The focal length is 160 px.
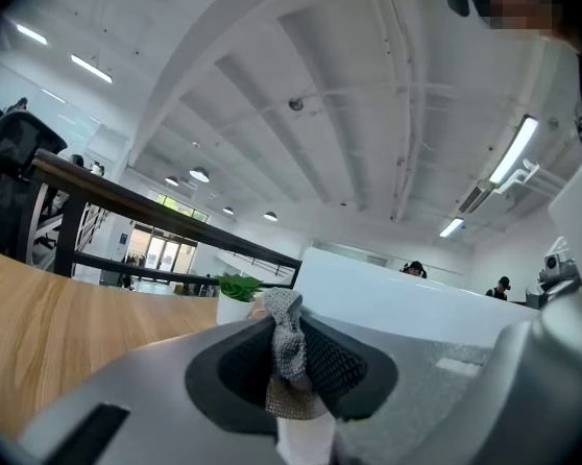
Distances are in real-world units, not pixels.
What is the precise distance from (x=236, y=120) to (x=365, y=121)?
3004mm

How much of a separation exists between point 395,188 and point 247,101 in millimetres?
4041

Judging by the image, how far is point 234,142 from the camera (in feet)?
13.637

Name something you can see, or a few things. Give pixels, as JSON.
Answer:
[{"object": "grey knitted cloth", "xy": [288, 342]}]

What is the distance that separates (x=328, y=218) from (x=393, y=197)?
272.5 centimetres

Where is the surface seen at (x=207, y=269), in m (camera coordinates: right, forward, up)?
(-4.322, 7.434, -1.905)

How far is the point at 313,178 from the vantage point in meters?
5.061

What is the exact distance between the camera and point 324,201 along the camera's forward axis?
20.404ft

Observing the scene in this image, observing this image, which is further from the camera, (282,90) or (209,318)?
(282,90)

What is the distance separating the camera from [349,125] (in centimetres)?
264.5

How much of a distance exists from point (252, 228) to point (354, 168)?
5.334m

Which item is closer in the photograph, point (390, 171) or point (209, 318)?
point (209, 318)

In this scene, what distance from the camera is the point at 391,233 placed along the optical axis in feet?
16.860

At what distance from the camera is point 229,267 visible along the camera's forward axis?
22.926 ft

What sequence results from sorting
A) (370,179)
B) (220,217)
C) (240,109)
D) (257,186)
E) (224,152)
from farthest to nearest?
(220,217)
(257,186)
(224,152)
(370,179)
(240,109)

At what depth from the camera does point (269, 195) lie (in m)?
7.151

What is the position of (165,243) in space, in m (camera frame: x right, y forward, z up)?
(-6.382, 6.749, -0.539)

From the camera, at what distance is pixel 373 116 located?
222.6cm
